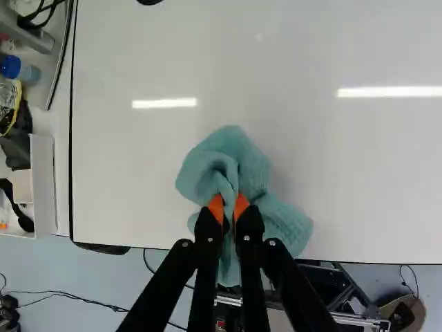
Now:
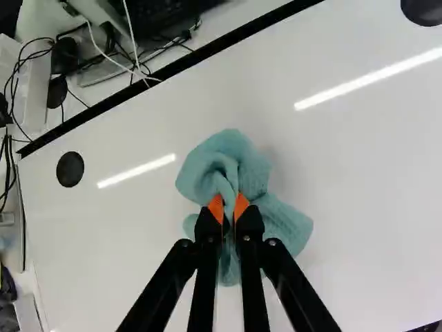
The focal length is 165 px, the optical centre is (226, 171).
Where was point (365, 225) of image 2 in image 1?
out of view
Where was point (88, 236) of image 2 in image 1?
[158, 68]
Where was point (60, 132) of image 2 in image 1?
out of view
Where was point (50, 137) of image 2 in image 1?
out of view
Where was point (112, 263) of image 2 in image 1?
[183, 106]
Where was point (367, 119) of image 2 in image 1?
out of view
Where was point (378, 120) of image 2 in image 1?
out of view
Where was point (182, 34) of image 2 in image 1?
out of view
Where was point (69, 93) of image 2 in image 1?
out of view
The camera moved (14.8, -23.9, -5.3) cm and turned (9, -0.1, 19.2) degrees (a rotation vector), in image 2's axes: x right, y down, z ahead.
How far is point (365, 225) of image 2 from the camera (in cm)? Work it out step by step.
Match in image 1: out of view, so can't triangulate
Estimated depth ~ 27.0 cm
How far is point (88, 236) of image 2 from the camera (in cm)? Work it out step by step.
Match in image 1: (158, 68)
Lens distortion: small
With the camera's turn undone = (158, 68) rotated by (-9, 0.1, -19.2) degrees = (139, 126)
Disparity in y = 126 - 236 = -110 px
Pixels from centre = 126 - 171 = -45 px
Depth = (focal length * move down - pixels from centre * move ahead) / disparity = (165 * (-23.9) - (-45) * (-5.3)) / (-110) = (-3943.5 - 238.5) / (-110) = -4182 / (-110) = 38.0 cm
